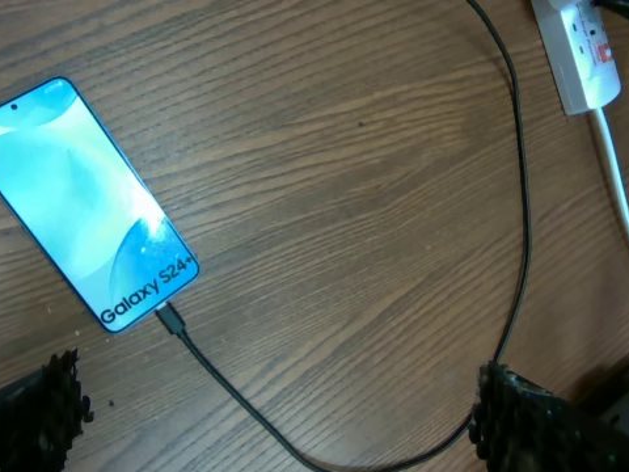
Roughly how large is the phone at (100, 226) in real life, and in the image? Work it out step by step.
Real span ≈ 15.6 cm
Edge pixels: (7, 102), (159, 305)
Apparent span = √((159 - 7)² + (305 - 102)²) = 254 px
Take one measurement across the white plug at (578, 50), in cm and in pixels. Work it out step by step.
Real span ≈ 5.8 cm
Edge pixels: (550, 59), (607, 41)
Apparent span = √((607 - 550)² + (59 - 41)²) = 60 px
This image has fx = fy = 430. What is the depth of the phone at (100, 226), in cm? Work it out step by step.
Distance = focal length × real span / apparent span = 430 × 15.6 / 254 = 26.4 cm
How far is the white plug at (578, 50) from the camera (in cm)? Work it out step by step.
Distance = focal length × real span / apparent span = 430 × 5.8 / 60 = 41.6 cm
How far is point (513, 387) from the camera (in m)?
0.09
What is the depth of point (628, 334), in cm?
47.5
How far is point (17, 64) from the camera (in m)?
0.27
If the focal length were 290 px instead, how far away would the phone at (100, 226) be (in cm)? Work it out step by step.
Distance = focal length × real span / apparent span = 290 × 15.6 / 254 = 17.8 cm
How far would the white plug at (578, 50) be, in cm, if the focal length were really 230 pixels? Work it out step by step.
Distance = focal length × real span / apparent span = 230 × 5.8 / 60 = 22.2 cm
